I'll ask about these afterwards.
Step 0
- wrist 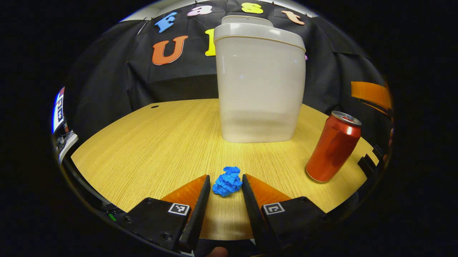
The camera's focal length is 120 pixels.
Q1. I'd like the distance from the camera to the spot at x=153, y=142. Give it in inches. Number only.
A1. 9.8

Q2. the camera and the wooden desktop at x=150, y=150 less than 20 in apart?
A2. Yep

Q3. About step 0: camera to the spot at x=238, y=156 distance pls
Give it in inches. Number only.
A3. 8.5

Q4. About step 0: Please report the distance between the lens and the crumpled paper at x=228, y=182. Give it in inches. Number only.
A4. 5.0

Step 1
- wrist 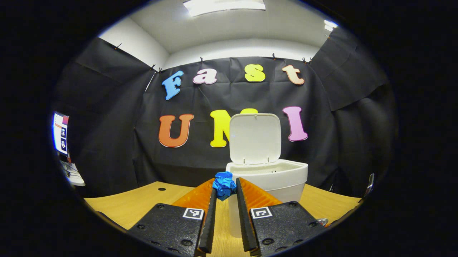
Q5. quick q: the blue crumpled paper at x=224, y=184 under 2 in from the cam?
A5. Nope

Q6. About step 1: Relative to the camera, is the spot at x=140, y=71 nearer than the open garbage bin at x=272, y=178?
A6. Nope

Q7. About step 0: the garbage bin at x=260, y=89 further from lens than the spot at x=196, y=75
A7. Nope

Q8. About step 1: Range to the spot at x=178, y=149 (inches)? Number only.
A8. 29.3

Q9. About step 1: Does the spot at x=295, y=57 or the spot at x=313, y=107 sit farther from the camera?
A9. spot at x=295, y=57

